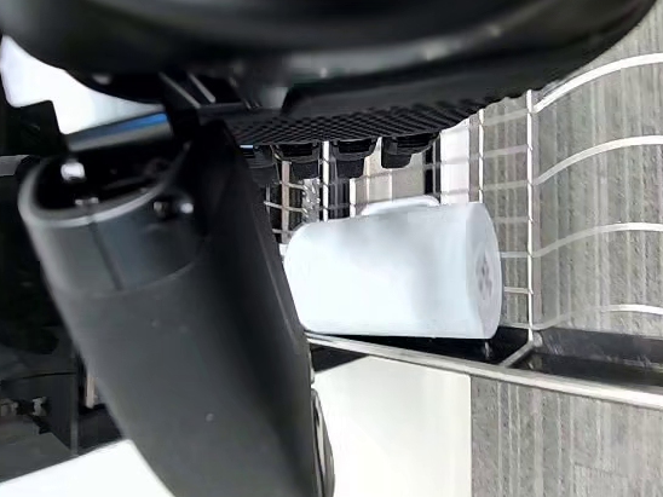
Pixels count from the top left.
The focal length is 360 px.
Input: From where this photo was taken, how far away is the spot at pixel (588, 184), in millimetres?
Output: 569 mm
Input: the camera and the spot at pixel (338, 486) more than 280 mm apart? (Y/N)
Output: Y
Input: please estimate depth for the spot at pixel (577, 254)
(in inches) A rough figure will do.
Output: 23 in
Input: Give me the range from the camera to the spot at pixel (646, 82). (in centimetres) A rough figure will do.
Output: 53 cm
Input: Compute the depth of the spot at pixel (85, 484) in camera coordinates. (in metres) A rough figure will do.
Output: 0.20 m
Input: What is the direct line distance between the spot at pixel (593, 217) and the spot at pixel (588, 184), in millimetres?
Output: 51 mm
